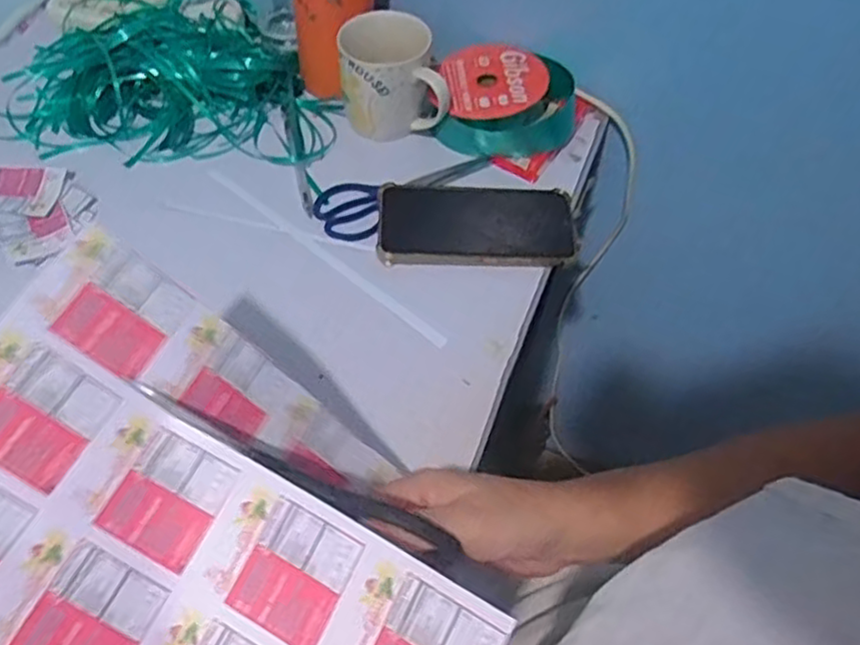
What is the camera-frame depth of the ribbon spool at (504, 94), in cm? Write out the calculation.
Edge pixels: (433, 129), (574, 129)
True span parallel to the image plane ≈ 13.5 cm
Span in the image = 574 − 433 = 141 px
Focal length ≈ 680 px
Distance from the camera = focal length × true span / span in the image = 680 × 13.5 / 141 = 65.1 cm
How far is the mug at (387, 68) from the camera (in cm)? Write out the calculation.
Edge pixels: (392, 10), (392, 141)
True span parallel to the image plane ≈ 12.4 cm
Span in the image = 141 − 10 = 131 px
Distance from the camera = focal length × true span / span in the image = 680 × 12.4 / 131 = 64.4 cm
